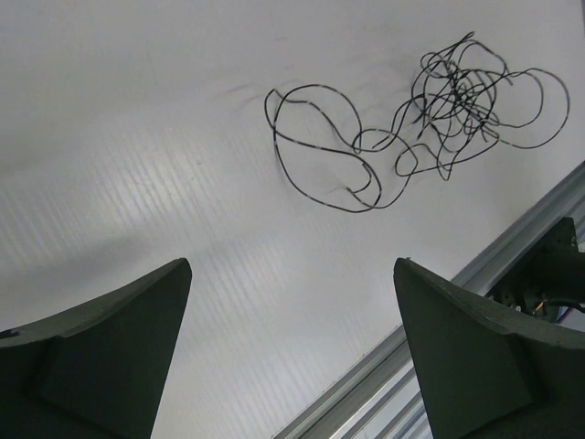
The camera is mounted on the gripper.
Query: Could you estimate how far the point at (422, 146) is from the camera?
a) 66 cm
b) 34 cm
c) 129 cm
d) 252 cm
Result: b
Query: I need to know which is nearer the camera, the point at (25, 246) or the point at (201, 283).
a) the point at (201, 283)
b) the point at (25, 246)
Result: b
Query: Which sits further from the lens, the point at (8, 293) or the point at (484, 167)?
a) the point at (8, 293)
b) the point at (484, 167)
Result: b
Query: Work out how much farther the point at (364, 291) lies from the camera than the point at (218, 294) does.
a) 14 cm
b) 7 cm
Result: b
